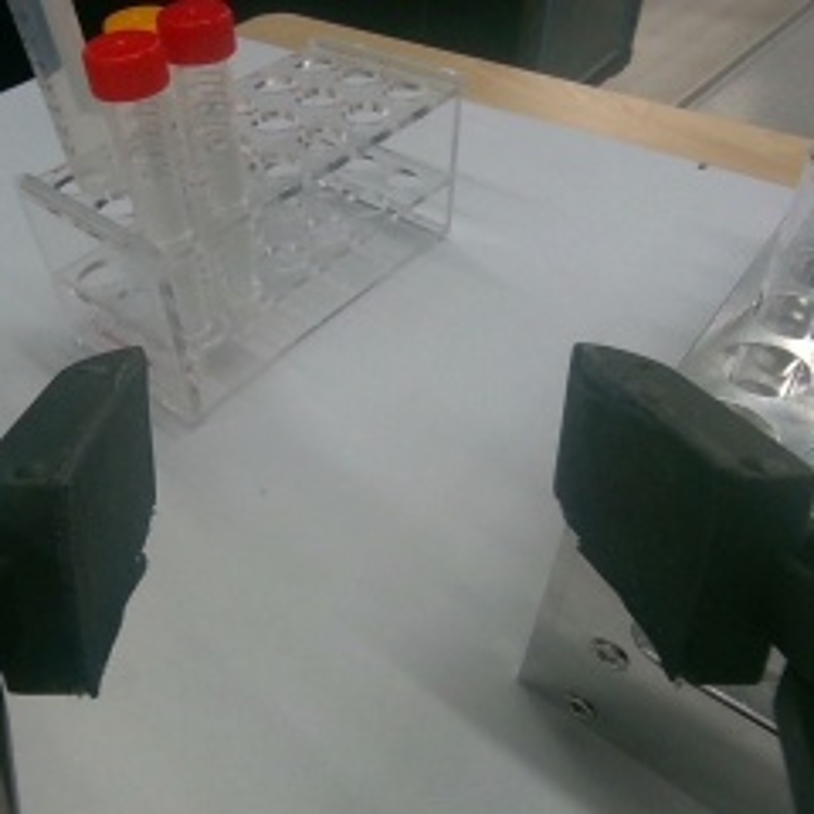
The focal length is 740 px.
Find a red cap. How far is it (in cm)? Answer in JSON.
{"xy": [127, 72], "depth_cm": 18.4}
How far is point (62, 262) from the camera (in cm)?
26.7
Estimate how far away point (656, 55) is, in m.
2.137
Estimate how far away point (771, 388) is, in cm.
16.1
